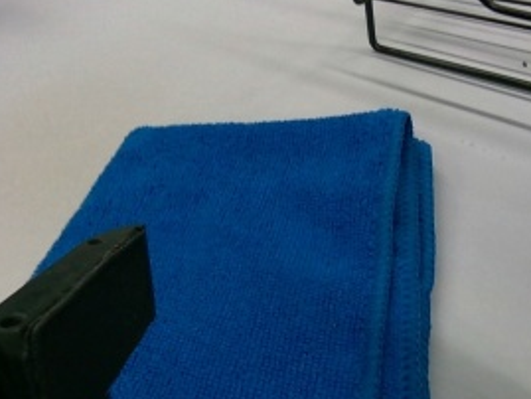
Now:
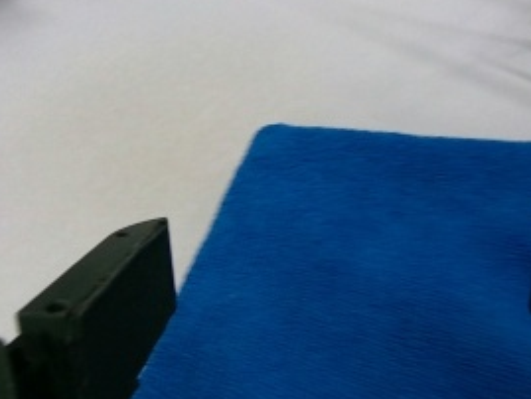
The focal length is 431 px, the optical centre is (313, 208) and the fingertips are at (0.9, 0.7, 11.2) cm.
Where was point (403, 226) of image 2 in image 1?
[228, 191]
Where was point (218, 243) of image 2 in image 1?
[80, 217]
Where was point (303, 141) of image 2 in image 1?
[159, 136]
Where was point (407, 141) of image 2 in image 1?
[237, 127]
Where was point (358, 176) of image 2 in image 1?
[198, 158]
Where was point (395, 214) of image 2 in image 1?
[223, 183]
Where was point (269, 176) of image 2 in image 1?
[130, 166]
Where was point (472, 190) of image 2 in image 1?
[282, 159]
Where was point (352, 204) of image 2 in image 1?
[190, 179]
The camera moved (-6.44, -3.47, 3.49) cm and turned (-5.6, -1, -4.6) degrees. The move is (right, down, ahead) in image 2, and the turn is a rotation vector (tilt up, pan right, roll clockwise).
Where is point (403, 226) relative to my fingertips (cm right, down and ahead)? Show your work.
Same point in image 1: (228, 191)
Lens distortion: small
Corrected for the turn = (228, 191) rotated by (5.6, 1, 4.6) degrees = (238, 142)
Shift in x = 238 − 403 = -165 px
Pixels from centre = 238 − 313 = -75 px
Depth = (focal length × move right − pixels from centre × move ahead) / shift = (431 × (-6.44) − (-75) × 3.49) / (-165) = (-2775.64 − (-261.75)) / (-165) = -2513.89 / (-165) = 15.2 cm
Right of the camera = (x − centre x) × depth / focal length = (403 − 313) × 15.2 / 431 = 3.2 cm
Down from the camera = (y − centre y) × depth / focal length = (226 − 208) × 15.2 / 431 = 0.6 cm
Offset = (right, down, depth) − fingertips = (3.2, 0.6, 15.2) − (0.9, 0.7, 11.2) = (2.3, -0.1, 4.0) cm
Between the fingers? no
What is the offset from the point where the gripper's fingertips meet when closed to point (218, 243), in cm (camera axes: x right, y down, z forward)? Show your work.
Same point in image 1: (80, 217)
Lens distortion: small
Corrected for the turn = (80, 217) rotated by (5.6, 1, 4.6) degrees = (90, 157)
Shift in x = 90 − 218 = -128 px
Pixels from centre = 90 − 313 = -223 px
Depth = (focal length × move right − pixels from centre × move ahead) / shift = (431 × (-6.44) − (-223) × 3.49) / (-128) = (-2775.64 − (-778.27)) / (-128) = -1997.37 / (-128) = 15.6 cm
Right of the camera = (x − centre x) × depth / focal length = (218 − 313) × 15.6 / 431 = -3.4 cm
Down from the camera = (y − centre y) × depth / focal length = (243 − 208) × 15.6 / 431 = 1.3 cm
Offset = (right, down, depth) − fingertips = (-3.4, 1.3, 15.6) − (0.9, 0.7, 11.2) = (-4.3, 0.6, 4.4) cm
Between the fingers? no
